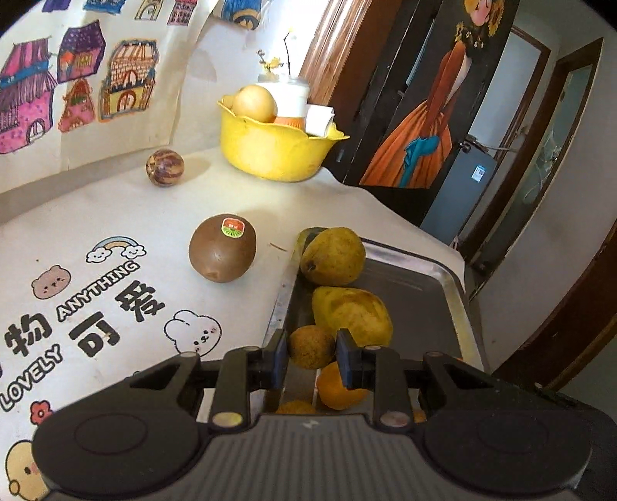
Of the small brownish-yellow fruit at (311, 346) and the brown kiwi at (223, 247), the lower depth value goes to the small brownish-yellow fruit.
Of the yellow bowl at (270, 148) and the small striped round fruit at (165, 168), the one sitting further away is the yellow bowl.
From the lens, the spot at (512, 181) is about 174.1cm away.
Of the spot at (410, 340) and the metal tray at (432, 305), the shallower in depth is the spot at (410, 340).
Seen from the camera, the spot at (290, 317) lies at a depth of 22.1cm.
